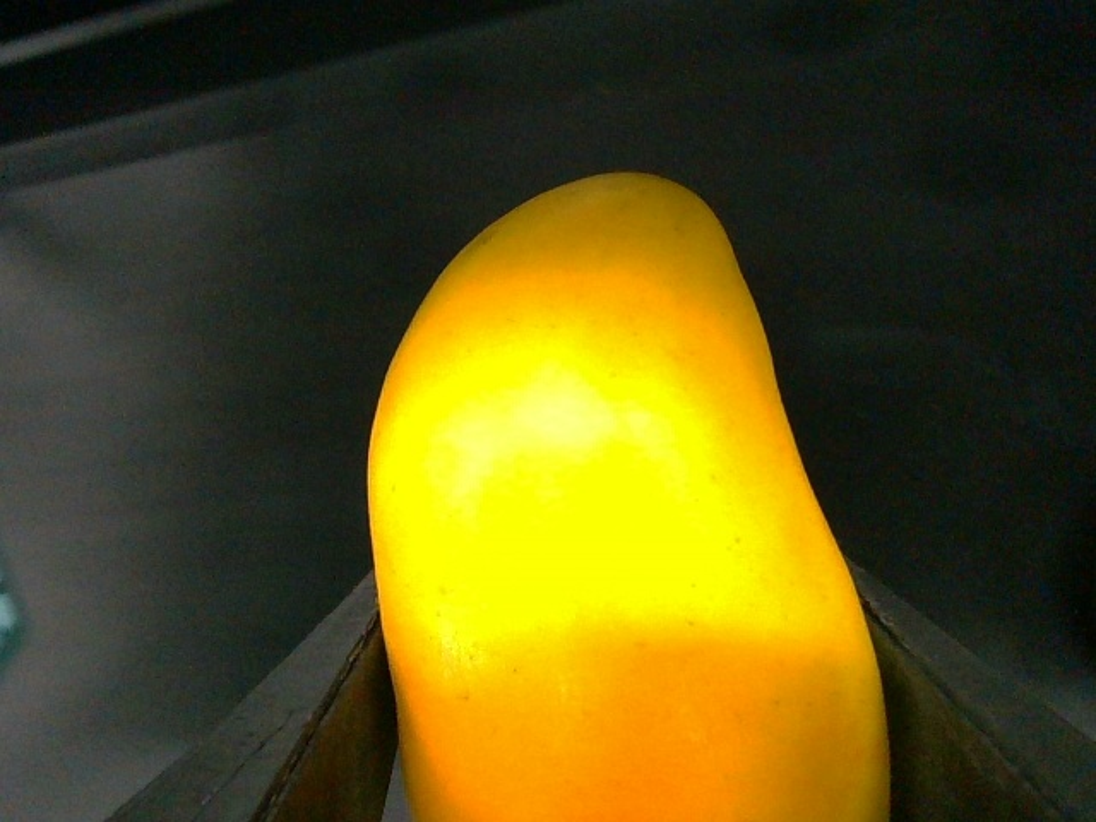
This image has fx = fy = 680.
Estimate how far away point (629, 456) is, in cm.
6.9
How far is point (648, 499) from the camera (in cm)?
6.9
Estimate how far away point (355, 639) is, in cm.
7.7
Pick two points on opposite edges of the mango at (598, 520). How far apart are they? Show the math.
Actual size ≈ 5.1 cm
Edge pixels: (374, 555), (811, 488)
Size in pixels = sqrt((811 - 374)^2 + (555 - 488)^2) = 442 px
